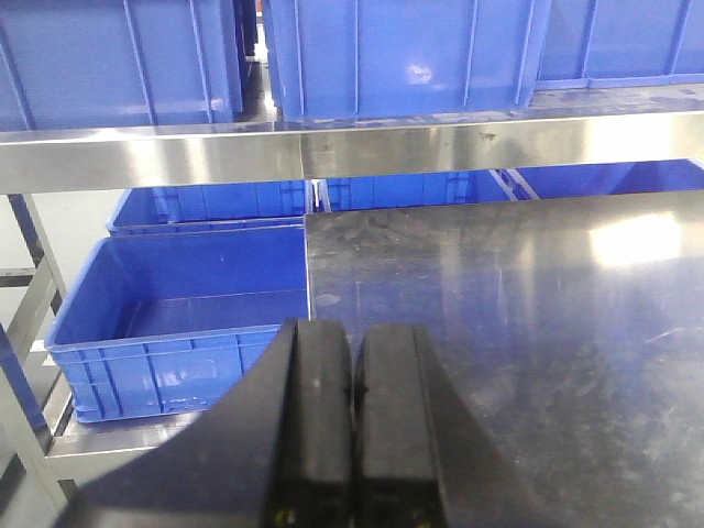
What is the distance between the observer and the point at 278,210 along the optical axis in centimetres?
147.0

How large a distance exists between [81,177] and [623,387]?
0.561 m

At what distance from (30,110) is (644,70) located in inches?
31.05

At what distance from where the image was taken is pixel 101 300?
103.0 centimetres

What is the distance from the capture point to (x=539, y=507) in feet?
0.214

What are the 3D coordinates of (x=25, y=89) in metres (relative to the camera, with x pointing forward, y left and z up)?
(0.589, 0.337, 0.162)

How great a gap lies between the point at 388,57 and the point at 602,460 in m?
0.459

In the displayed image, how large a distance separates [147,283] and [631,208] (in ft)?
3.081

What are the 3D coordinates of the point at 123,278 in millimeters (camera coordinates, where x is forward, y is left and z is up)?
(1146, 452, -82)

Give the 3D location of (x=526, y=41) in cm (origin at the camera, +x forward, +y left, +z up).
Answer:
(62.7, -21.6, 22.9)

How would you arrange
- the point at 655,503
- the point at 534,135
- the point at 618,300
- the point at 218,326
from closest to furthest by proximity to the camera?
1. the point at 655,503
2. the point at 618,300
3. the point at 534,135
4. the point at 218,326

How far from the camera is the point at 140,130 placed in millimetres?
611

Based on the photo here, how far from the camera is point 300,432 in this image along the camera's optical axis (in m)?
0.085

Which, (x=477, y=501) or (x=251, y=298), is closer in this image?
(x=477, y=501)

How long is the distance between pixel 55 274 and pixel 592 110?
139.5 centimetres

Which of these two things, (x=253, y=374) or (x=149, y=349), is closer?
(x=253, y=374)

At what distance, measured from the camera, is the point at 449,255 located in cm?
56.2

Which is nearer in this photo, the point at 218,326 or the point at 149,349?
the point at 149,349

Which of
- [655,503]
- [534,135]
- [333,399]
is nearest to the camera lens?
[333,399]

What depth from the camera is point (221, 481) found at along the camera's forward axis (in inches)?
2.51

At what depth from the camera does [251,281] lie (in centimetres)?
119.6

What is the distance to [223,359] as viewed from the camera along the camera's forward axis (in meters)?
0.866

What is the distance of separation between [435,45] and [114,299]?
2.662 feet
